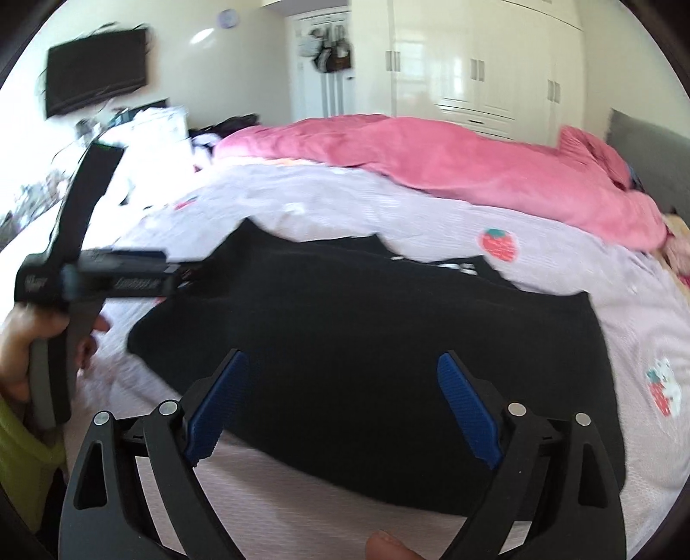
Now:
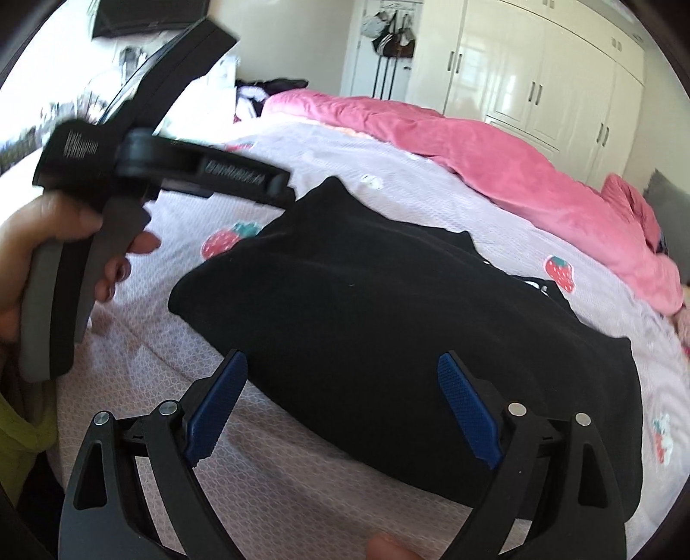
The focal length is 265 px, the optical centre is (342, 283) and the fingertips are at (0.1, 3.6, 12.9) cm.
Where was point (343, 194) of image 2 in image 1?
[257, 232]
